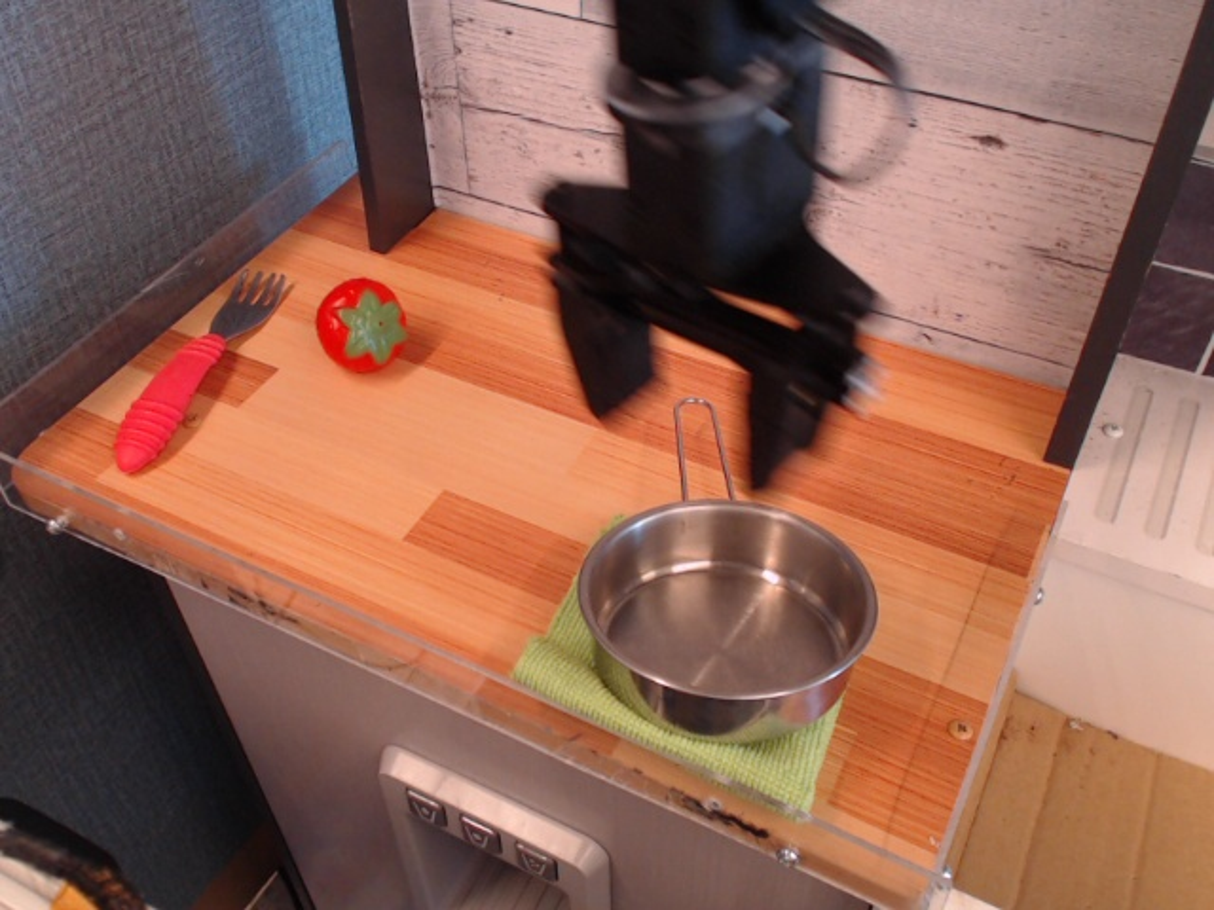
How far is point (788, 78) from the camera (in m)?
0.267
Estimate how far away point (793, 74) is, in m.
0.268
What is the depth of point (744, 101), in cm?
25.0
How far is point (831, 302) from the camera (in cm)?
27.0
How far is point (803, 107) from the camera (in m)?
0.278
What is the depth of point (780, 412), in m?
0.286
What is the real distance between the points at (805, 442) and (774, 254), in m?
0.058
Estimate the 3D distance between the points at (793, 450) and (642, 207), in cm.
7.2
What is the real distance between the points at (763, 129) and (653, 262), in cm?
4.2
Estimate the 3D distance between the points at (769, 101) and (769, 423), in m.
0.080
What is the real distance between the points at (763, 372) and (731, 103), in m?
0.065
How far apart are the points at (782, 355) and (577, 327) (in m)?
0.067
